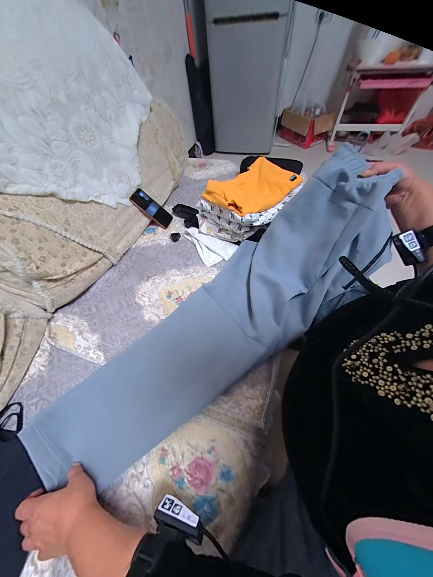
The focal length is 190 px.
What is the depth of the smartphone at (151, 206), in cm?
73.3
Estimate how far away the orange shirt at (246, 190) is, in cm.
62.5
